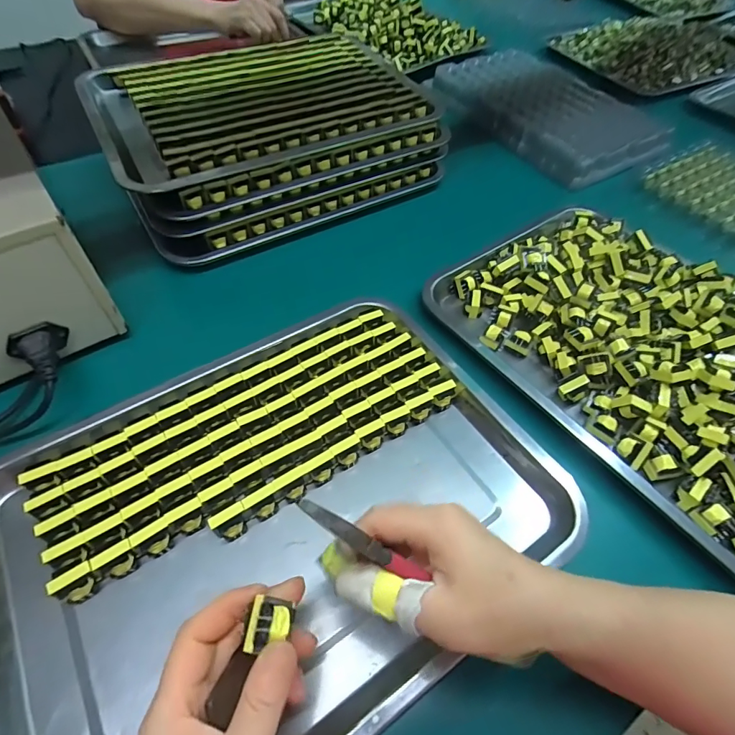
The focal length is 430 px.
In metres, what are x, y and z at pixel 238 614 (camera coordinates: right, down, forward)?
(-0.065, 0.125, 0.217)

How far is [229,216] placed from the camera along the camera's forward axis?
490 mm

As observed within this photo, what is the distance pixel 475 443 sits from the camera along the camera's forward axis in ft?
1.197

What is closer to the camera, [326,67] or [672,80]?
[326,67]

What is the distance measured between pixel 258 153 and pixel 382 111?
0.529 ft

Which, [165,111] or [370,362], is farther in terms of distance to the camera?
[165,111]

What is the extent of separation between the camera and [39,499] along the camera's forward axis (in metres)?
0.304

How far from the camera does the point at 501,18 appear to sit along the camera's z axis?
106.7 centimetres

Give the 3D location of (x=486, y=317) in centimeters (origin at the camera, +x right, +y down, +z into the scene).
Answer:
(12.3, -5.2, 44.4)

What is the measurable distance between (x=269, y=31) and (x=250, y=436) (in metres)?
0.769

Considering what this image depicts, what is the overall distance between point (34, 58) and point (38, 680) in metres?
1.004

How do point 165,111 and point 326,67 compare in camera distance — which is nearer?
point 165,111

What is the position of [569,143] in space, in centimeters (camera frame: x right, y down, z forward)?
(28.4, -31.5, 60.1)

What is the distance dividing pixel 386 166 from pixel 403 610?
0.516m

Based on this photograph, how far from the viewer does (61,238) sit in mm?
324

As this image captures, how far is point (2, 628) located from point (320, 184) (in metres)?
0.495

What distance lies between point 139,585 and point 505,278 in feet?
1.390

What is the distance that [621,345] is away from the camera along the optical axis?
382 millimetres

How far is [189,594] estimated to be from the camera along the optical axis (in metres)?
0.299

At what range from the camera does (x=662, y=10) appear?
103.2 centimetres

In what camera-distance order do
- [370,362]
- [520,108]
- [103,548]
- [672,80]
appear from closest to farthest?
[103,548]
[370,362]
[520,108]
[672,80]

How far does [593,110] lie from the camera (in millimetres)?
655

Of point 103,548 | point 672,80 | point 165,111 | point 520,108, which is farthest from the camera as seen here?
point 672,80
